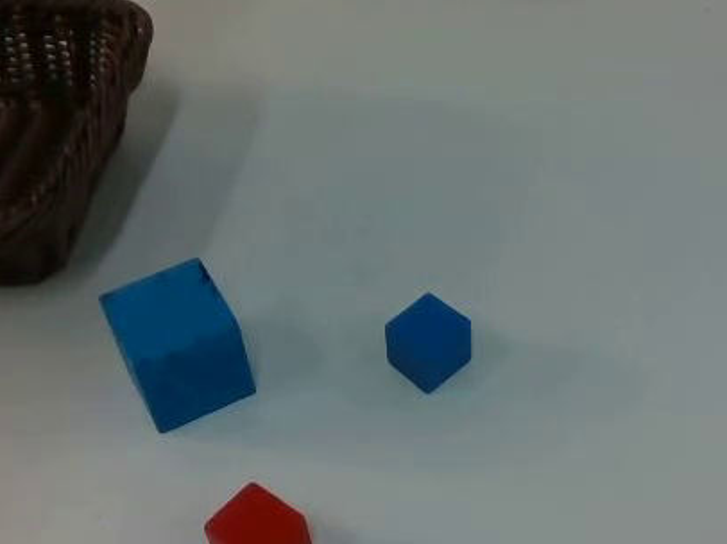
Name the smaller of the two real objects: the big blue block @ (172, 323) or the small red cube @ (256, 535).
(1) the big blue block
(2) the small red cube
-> 2
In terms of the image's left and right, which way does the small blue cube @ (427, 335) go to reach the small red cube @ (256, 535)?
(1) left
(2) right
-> 1
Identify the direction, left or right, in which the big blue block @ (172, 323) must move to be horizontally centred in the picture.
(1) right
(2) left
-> 1
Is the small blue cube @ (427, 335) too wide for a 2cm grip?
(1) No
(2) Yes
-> 2
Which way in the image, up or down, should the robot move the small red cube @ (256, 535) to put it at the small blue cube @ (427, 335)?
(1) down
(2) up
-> 2
